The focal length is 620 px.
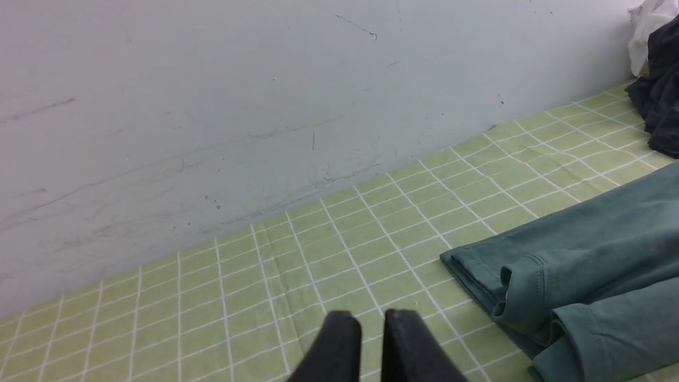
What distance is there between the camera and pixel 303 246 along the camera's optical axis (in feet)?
2.364

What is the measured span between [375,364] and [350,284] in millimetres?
126

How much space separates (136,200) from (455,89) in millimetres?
431

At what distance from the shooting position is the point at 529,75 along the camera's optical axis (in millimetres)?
841

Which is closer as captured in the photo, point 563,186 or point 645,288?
point 645,288

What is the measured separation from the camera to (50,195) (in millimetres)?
728

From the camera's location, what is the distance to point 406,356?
9.4 centimetres

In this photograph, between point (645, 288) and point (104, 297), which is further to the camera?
point (104, 297)

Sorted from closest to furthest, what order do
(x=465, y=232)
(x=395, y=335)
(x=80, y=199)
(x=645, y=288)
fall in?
(x=395, y=335) → (x=645, y=288) → (x=465, y=232) → (x=80, y=199)

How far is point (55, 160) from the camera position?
71.1cm

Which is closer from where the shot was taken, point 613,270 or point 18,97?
point 613,270

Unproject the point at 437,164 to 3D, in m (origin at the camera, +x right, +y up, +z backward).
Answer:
(0.129, 0.035, -0.811)

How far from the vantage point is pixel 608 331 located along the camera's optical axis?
40.0 cm

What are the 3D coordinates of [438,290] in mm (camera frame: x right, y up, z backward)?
(93, -93, -572)

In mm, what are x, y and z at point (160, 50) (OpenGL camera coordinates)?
(-196, 154, -689)

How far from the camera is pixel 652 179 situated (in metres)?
0.587

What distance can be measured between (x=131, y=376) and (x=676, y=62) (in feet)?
2.266

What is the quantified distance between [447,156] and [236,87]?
293 millimetres

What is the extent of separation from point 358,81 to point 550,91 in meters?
0.286

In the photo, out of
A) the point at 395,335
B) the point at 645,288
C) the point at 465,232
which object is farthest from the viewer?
the point at 465,232

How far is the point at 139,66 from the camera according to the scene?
690 millimetres

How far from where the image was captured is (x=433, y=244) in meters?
0.643

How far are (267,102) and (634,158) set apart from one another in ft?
1.397
